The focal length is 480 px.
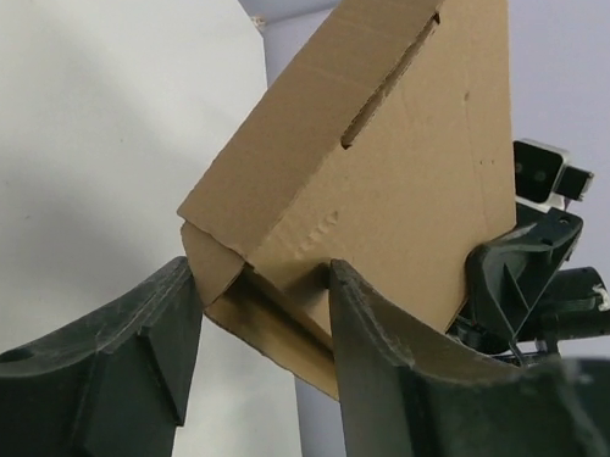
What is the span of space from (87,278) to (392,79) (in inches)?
9.65

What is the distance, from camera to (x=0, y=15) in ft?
0.850

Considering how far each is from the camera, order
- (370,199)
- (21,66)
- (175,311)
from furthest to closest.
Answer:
(21,66)
(370,199)
(175,311)

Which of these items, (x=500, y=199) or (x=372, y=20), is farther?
(x=500, y=199)

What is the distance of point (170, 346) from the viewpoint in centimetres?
10.8

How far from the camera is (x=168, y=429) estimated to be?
109 mm

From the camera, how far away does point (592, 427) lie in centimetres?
3.3

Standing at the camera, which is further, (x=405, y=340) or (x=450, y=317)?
(x=450, y=317)

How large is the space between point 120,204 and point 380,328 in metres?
0.300

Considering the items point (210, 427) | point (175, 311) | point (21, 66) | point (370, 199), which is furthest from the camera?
point (210, 427)

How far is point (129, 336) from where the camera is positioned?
0.082 meters

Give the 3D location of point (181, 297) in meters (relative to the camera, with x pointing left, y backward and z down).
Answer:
(0.031, -0.118, 0.017)

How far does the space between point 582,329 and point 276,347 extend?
0.311m

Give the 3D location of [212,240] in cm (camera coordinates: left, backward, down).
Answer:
(2.5, -12.6, 0.3)

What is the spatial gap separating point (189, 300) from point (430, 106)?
0.326 ft

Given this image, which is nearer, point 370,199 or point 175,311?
point 175,311

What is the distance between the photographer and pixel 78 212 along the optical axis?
0.301 meters

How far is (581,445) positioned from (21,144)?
298 mm

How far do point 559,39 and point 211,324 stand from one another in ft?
2.112

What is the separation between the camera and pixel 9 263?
0.243 metres

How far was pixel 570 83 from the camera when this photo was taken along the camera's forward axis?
69.5 centimetres

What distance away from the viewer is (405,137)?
15.6 cm

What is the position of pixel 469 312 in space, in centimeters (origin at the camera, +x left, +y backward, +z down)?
(-10.6, -31.7, 5.4)
